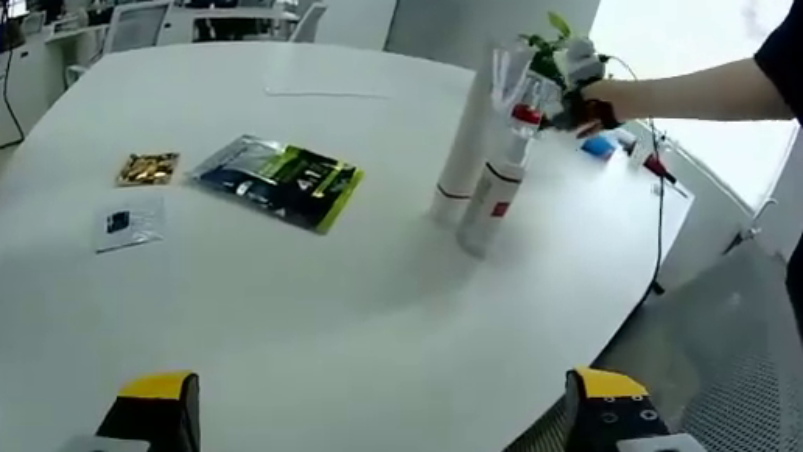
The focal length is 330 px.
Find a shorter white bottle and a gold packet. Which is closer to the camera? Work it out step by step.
Shorter white bottle: pixel (500, 178), depth ≈ 25.1 cm
Gold packet: pixel (151, 167), depth ≈ 28.0 cm
Compare the depths: 25.1 < 28.0
Closer: shorter white bottle
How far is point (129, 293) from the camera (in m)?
0.17
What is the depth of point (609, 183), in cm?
63.3
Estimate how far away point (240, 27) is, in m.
2.79
